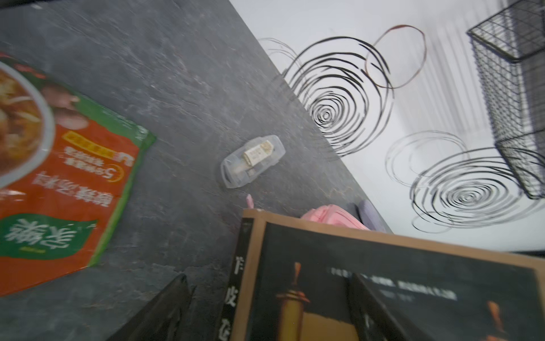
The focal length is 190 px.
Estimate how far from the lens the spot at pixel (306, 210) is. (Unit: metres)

0.368 metres

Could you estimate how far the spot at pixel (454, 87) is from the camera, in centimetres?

42.9 centimetres

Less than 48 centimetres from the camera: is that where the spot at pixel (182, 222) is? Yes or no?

yes

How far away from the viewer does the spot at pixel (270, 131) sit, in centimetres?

36.2 centimetres

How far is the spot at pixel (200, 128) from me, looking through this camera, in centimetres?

25.3 centimetres

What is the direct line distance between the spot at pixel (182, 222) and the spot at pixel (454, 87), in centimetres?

60.2 centimetres

